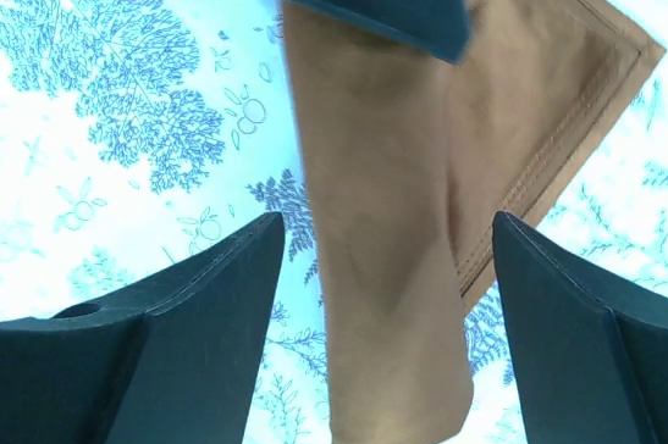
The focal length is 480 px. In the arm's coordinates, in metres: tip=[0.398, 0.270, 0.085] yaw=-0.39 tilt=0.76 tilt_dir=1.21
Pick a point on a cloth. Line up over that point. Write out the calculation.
Cloth: pixel (419, 144)
Spot straight below the gripper: (390, 201)
Error right in the image ≈ 0.011 m
Error up in the image ≈ 0.021 m
Image right, in the arm's axes = (cos(yaw), sin(yaw)) = (cos(-0.39), sin(-0.39)) = (0.925, -0.380)
Image up, in the arm's axes = (-sin(yaw), cos(yaw)) = (0.380, 0.925)
Move = error right × image right + error up × image up = 0.011 × (0.925, -0.380) + 0.021 × (0.380, 0.925) = (0.018, 0.015) m
Target = tip + move = (0.398, 0.270) + (0.018, 0.015) = (0.416, 0.285) m
Length of the move = √(0.018² + 0.015²) = 0.023 m
Already lined up (within 0.02 m)? 0.023 ≥ 0.02, so no
